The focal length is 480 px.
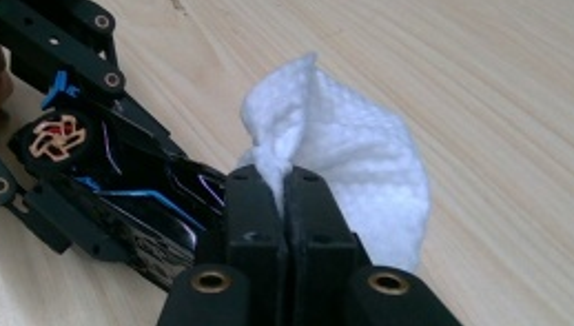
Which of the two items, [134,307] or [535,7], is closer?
[134,307]

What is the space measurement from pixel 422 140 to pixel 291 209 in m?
0.164

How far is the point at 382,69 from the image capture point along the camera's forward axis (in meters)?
0.270

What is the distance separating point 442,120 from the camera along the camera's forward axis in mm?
248

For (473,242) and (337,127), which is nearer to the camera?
(337,127)

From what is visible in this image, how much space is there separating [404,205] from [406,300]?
0.160 feet

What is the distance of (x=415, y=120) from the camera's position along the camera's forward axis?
247mm

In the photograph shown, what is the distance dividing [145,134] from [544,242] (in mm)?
163

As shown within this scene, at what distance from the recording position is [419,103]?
25.5 cm

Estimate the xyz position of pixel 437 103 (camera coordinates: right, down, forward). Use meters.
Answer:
(0.075, -0.030, 0.256)

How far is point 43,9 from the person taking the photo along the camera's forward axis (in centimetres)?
16.6

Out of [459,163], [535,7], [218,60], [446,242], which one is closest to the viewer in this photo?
[446,242]

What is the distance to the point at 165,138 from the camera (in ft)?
0.544

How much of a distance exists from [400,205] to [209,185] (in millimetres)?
68

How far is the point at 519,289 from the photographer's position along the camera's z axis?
0.630 ft

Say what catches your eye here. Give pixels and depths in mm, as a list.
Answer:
- white wipe [353, 156]: 112 mm

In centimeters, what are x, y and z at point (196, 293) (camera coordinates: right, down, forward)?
(-1.2, 1.8, 6.4)

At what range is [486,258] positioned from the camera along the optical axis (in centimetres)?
20.0
